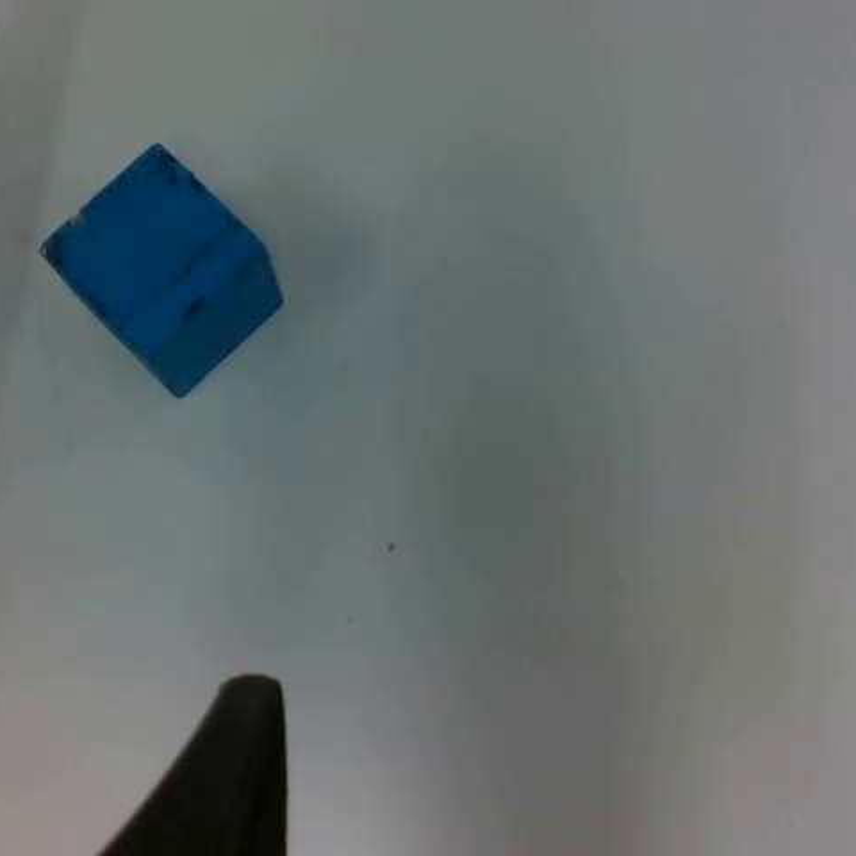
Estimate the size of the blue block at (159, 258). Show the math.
True size ≈ 6.5 cm
Opposite edges: (99, 193), (238, 344)
Size in pixels = sqrt((238 - 99)^2 + (344 - 193)^2) = 205 px
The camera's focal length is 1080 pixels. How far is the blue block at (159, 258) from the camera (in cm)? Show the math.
Distance = focal length * true size / size in pixels = 1080 * 6.5 / 205 = 34.2 cm
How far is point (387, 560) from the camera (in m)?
0.345
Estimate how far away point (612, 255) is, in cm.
36.5
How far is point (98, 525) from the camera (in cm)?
35.3
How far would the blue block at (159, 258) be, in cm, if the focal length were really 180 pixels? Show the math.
Distance = focal length * true size / size in pixels = 180 * 6.5 / 205 = 5.7 cm
